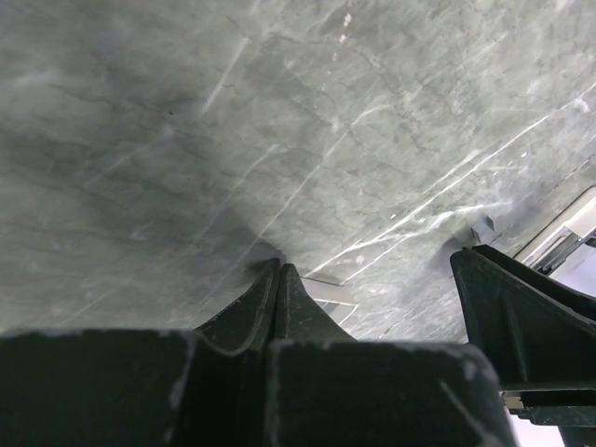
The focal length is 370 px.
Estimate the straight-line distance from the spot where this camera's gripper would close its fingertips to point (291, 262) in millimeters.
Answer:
8

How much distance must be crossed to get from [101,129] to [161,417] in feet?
0.226

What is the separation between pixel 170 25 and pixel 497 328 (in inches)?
8.77

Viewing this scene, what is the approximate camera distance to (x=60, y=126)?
0.243ft

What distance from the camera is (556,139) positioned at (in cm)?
21.5

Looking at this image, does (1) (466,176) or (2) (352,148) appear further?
(1) (466,176)

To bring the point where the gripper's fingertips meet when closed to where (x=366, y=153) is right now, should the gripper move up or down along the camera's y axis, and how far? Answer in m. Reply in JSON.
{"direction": "up", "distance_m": 0.044}

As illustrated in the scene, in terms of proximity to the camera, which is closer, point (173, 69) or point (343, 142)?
point (173, 69)

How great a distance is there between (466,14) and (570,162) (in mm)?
207

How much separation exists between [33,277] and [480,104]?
0.546 ft

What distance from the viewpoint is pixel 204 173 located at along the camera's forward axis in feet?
0.331

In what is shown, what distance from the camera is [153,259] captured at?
11.3 cm

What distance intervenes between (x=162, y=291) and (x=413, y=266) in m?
0.164

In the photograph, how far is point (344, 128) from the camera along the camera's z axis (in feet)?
0.383

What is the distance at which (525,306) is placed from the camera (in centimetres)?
20.3

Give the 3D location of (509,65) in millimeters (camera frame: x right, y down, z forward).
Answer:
(83, -62, 140)

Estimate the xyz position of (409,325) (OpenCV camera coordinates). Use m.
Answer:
(0.105, 0.093, 0.338)

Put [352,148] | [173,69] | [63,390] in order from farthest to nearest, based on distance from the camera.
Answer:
[352,148], [173,69], [63,390]

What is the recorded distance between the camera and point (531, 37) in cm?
13.5

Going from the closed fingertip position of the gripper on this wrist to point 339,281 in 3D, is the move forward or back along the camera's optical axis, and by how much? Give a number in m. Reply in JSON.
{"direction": "forward", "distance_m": 0.045}

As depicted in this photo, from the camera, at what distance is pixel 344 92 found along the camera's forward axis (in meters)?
0.107

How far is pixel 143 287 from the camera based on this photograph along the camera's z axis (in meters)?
0.120

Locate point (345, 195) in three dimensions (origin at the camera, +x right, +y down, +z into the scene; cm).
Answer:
(1.9, -1.2, 14.2)

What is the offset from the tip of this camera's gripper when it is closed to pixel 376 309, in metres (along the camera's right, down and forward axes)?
(0.063, 0.042, 0.109)

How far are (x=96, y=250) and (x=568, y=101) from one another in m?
0.229

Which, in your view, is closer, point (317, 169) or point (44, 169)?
point (44, 169)

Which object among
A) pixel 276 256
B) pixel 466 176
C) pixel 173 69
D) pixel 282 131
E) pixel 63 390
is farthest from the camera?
pixel 466 176
